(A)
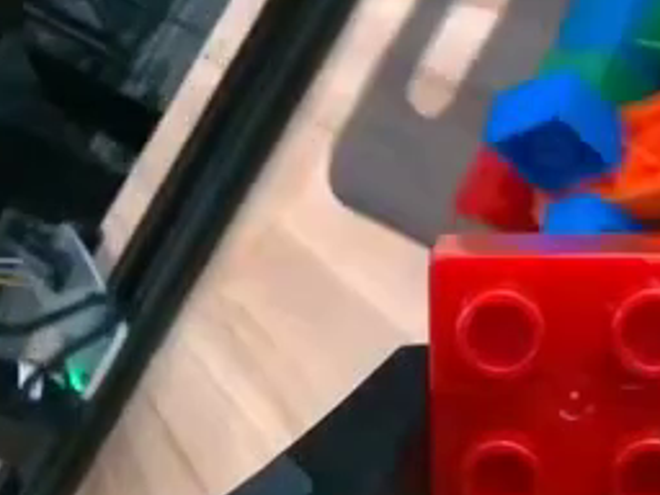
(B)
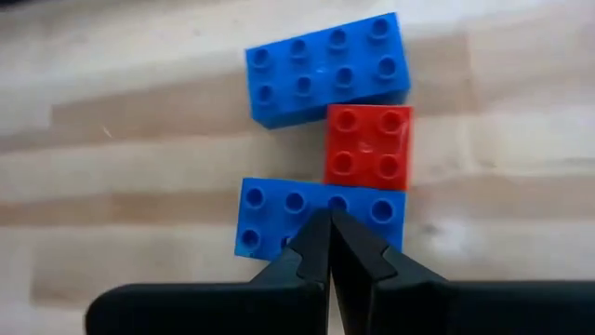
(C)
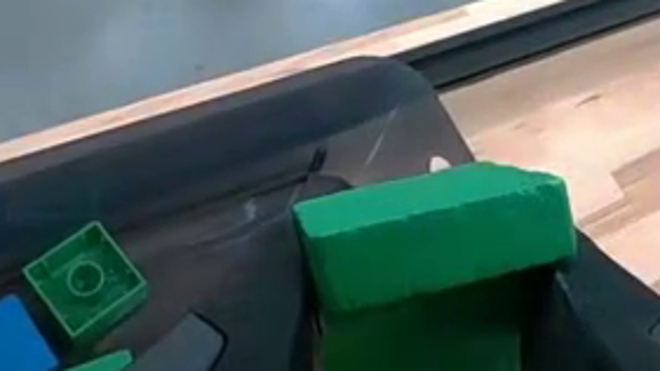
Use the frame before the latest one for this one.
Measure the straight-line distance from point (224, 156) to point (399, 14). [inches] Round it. The 3D distance between point (224, 156) and point (399, 14) comes to 4 inches.
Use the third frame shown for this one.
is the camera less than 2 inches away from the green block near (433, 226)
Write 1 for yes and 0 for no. 0
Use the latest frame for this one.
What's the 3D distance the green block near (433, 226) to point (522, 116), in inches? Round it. Straight-line distance, the green block near (433, 226) to point (522, 116): 12 inches.
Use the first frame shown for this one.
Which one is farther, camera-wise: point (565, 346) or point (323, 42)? Out of point (565, 346) and point (323, 42), the one further from the camera is point (323, 42).
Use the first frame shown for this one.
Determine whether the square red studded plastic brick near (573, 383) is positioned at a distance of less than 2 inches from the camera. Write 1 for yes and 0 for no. 0
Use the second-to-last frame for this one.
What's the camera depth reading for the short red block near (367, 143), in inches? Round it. Measured from the camera, the short red block near (367, 143) is 5 inches away.
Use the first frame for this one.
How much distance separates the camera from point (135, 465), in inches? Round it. Point (135, 465) appears at a camera distance of 20 inches.
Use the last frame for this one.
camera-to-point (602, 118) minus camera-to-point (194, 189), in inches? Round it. Relative to the camera, point (602, 118) is deeper than point (194, 189) by 3 inches.
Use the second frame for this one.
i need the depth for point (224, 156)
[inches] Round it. Point (224, 156) appears at a camera distance of 6 inches.
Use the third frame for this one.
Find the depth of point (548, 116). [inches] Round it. The depth of point (548, 116) is 15 inches.
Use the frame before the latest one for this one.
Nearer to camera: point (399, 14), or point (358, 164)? Looking at point (399, 14) and point (358, 164), what sits nearer the lens is point (358, 164).
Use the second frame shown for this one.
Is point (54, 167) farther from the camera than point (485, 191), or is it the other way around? Between point (485, 191) and point (54, 167), the one that lies farther from the camera is point (54, 167).
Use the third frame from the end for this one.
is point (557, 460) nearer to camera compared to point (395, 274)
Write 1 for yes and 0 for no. 1
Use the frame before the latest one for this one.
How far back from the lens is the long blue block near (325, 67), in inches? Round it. Measured from the camera, the long blue block near (325, 67) is 5 inches away.
